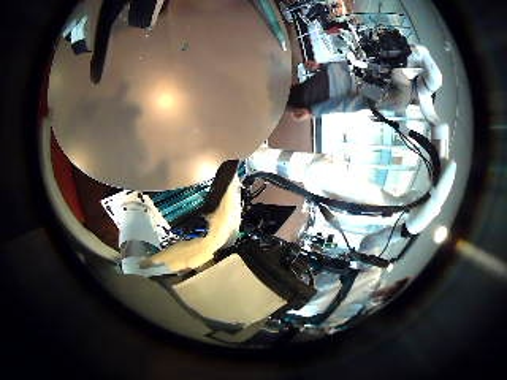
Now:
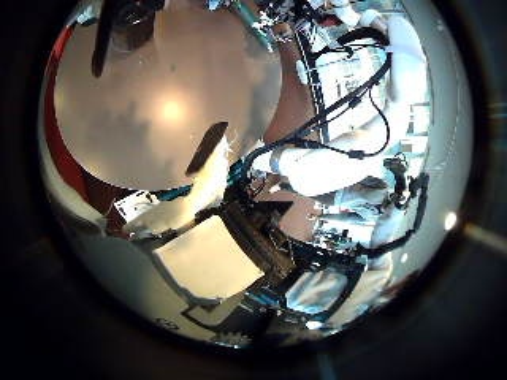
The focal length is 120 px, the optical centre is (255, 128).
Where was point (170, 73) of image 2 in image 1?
[181, 52]
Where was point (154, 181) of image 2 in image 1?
[151, 181]
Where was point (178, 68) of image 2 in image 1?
[190, 48]
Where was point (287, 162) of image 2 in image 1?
[298, 166]
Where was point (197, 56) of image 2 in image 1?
[212, 38]
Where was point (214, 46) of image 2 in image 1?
[231, 32]
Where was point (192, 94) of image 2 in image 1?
[203, 80]
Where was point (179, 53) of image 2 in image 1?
[193, 31]
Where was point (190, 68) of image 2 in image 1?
[203, 51]
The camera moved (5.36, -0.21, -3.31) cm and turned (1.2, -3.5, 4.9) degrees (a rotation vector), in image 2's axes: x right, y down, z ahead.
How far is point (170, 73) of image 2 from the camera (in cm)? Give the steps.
In image 1: (181, 52)
Lens distortion: too large to triangulate
Depth ≈ 23.3 cm
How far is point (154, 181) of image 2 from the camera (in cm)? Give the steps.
In image 1: (151, 181)
Lens distortion: too large to triangulate
Depth ≈ 20.3 cm
